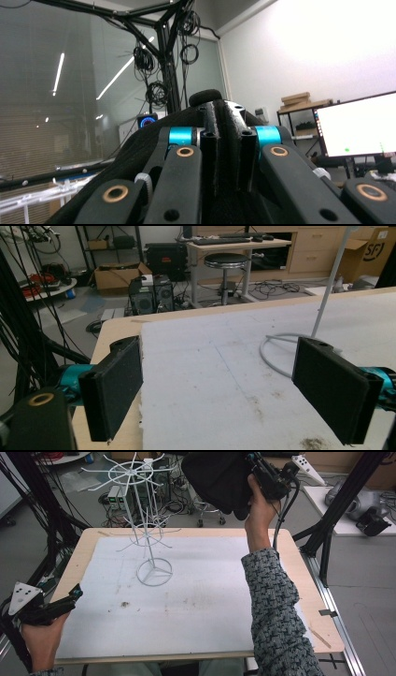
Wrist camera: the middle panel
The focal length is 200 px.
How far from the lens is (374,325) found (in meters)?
0.438

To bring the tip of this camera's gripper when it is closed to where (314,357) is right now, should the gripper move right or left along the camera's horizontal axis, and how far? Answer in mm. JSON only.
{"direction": "right", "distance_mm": 40}

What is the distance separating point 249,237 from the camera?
1725mm

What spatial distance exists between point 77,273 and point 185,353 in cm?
286.9

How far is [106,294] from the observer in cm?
246.9

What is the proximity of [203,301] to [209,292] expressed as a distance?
0.986 ft

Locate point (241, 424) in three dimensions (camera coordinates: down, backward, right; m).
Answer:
(0.102, -0.239, 0.051)

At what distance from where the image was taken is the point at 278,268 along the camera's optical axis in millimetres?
2791

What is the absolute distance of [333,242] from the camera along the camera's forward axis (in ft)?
8.621

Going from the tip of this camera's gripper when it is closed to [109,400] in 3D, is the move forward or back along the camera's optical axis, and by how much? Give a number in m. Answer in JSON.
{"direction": "back", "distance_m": 0.044}

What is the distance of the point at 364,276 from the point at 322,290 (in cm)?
41.3

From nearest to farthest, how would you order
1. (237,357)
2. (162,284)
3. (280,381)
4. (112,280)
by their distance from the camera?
(280,381) → (237,357) → (162,284) → (112,280)

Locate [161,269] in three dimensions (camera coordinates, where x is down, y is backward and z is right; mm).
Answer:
(-927, -2731, -500)

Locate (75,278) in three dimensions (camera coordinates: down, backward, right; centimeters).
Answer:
(-78.0, -264.4, -160.3)

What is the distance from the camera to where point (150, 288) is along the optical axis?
5.075 feet

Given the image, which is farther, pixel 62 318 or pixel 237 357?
pixel 62 318

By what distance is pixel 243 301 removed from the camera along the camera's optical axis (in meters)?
2.180

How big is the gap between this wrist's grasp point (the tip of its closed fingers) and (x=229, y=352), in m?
0.254

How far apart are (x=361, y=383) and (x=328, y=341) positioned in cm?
38.3

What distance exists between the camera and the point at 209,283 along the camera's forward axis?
271.1 cm

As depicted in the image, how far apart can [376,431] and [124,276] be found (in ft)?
8.210

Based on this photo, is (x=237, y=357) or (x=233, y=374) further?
(x=237, y=357)

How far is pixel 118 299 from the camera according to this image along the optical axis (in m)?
2.327

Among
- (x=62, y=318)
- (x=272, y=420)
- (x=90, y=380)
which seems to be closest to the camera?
(x=90, y=380)

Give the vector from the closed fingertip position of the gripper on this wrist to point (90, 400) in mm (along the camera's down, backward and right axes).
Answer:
(13, 47, -45)

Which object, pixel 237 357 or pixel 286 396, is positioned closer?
pixel 286 396

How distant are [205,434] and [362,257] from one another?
295.8 centimetres
